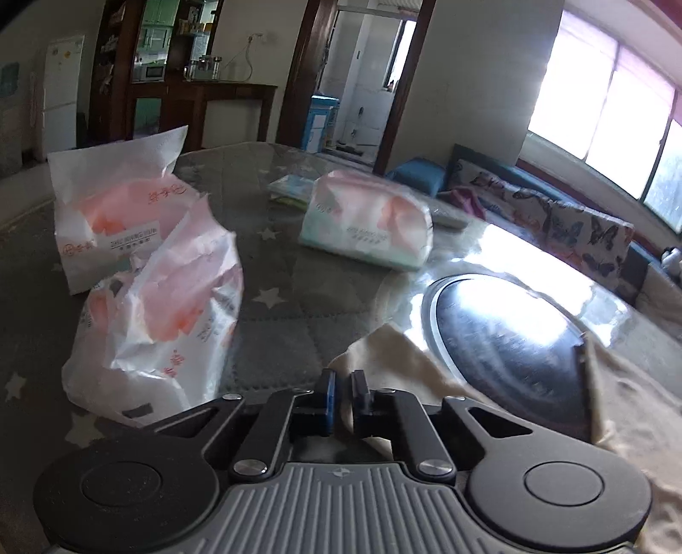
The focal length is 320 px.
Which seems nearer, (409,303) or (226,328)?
(226,328)

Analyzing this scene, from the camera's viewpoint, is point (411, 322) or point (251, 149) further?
point (251, 149)

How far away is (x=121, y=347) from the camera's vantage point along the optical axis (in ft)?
0.321

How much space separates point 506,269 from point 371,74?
4051mm

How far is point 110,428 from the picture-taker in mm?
116

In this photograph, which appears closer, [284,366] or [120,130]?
[284,366]

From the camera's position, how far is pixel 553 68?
1.555 meters

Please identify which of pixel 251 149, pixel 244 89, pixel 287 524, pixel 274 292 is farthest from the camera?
pixel 244 89

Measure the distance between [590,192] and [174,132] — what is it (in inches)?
110.41

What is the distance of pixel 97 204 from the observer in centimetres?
15.8

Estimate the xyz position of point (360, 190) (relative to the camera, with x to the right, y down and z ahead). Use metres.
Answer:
(0.017, -0.098, 0.272)

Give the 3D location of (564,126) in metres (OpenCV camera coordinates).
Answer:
(1.803, -1.410, 1.789)

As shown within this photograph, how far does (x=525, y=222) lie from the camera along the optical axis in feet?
4.922

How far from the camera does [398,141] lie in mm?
1777

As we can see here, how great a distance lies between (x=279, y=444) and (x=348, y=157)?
3.727 meters

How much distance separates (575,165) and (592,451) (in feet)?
8.989

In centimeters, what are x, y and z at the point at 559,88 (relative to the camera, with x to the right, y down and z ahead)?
(174.0, -169.2, 163.6)

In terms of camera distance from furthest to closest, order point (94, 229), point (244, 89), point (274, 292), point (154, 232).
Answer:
point (244, 89), point (274, 292), point (154, 232), point (94, 229)

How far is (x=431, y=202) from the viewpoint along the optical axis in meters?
0.501

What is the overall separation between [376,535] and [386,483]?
14 millimetres

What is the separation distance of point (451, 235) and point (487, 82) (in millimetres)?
1689

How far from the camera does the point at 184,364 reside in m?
0.135

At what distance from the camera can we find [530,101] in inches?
53.07
